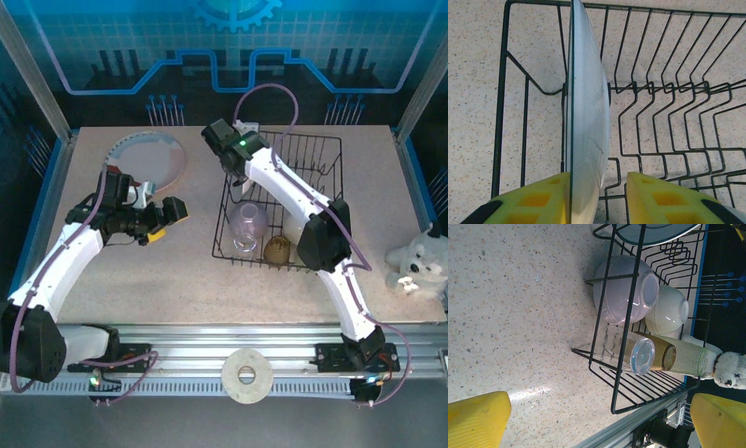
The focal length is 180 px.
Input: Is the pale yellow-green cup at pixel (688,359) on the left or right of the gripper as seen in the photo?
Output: right
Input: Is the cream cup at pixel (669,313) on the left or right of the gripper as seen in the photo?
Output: right
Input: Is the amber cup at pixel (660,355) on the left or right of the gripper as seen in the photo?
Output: right
